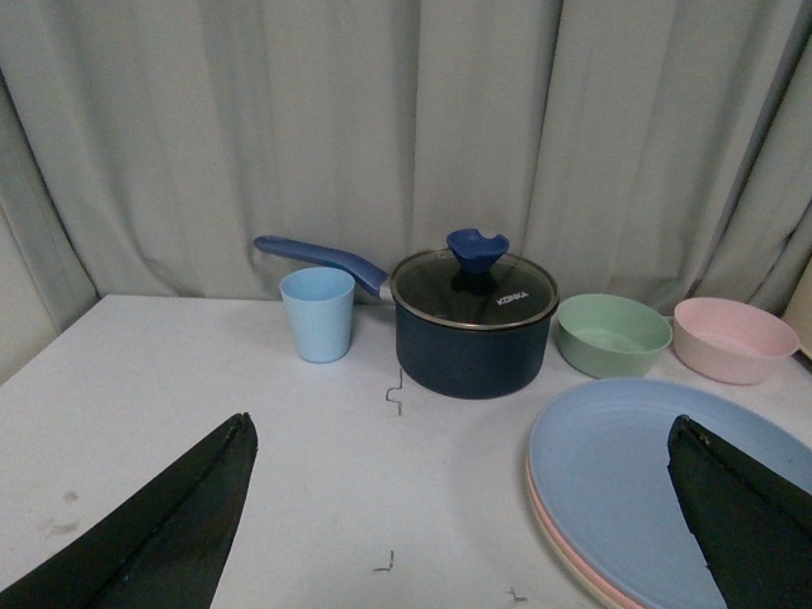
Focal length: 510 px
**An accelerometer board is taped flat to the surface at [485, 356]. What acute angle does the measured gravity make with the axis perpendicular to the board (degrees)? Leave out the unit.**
84

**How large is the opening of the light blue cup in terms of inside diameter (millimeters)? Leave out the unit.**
69

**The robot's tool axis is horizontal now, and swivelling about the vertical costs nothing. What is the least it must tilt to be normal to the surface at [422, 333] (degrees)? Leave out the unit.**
9

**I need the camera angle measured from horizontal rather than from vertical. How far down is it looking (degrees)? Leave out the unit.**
30

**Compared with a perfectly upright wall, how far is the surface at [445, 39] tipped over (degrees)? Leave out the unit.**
5

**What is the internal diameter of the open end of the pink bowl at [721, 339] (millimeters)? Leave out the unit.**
116

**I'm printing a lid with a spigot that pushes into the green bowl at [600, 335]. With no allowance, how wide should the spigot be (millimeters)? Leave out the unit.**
116

